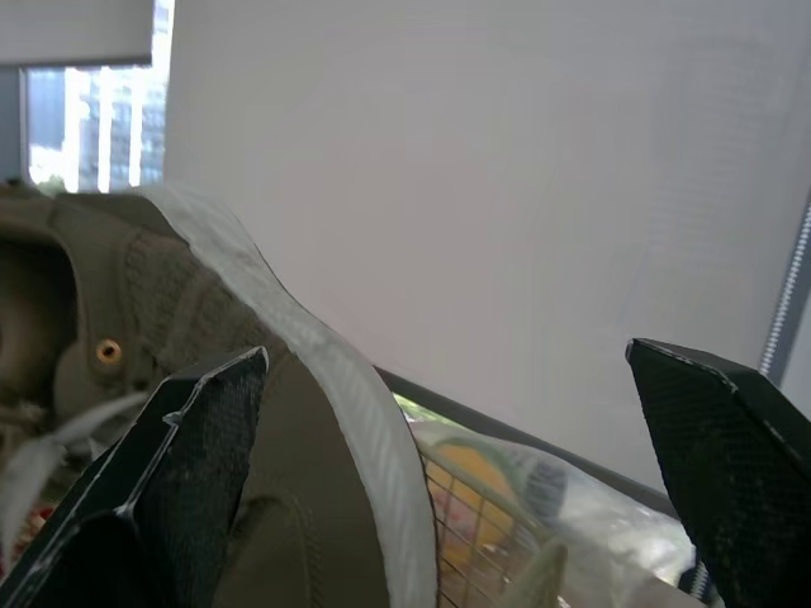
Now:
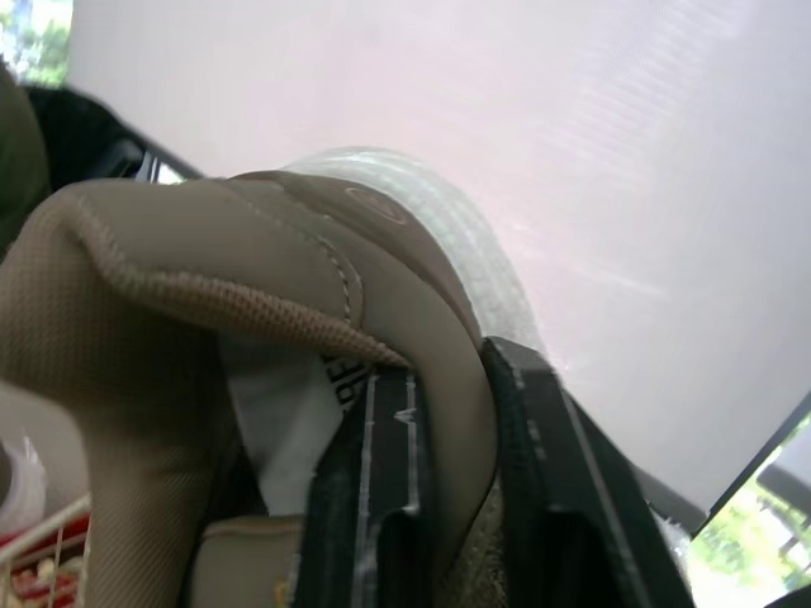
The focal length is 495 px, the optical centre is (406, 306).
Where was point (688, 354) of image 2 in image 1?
[617, 347]
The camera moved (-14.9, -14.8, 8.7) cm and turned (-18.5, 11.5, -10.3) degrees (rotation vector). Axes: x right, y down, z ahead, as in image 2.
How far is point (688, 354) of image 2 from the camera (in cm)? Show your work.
In image 1: (617, 347)
Lens distortion: small
Without the rotation = (617, 347) rotated by (18.5, -11.5, 10.3) degrees = (513, 215)
Shift in x = 513 - 688 = -175 px
Pixels from centre = 513 - 406 = 107 px
Depth = (focal length · move right - pixels from centre · move ahead) / shift = (495 · (-14.9) - 107 · 8.7) / (-175) = (-7375.5 - 930.9) / (-175) = -8306.4 / (-175) = 47.5 cm
